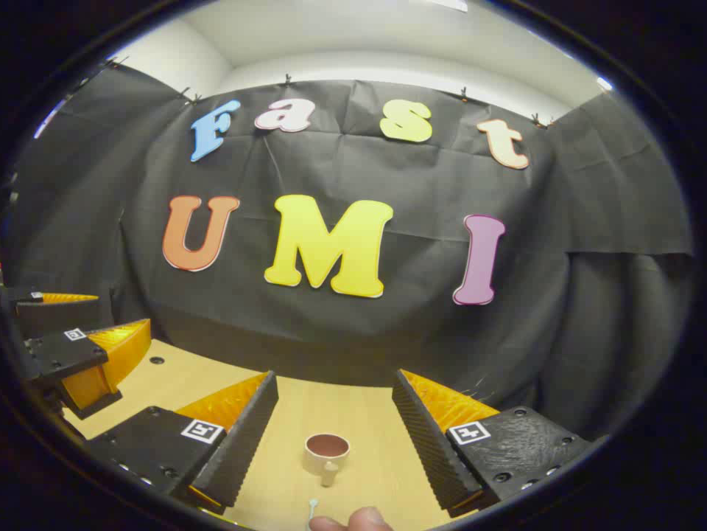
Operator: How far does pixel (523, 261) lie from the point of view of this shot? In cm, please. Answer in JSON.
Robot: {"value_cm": 64.7}
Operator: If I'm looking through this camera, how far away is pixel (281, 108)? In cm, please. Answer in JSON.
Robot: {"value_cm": 73.3}
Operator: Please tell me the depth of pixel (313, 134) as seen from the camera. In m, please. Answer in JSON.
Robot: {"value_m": 0.708}
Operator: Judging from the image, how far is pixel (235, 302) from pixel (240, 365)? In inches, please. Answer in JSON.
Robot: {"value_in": 9.7}
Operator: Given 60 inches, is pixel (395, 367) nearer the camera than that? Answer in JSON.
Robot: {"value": true}
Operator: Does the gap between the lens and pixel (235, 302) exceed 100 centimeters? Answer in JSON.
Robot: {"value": false}
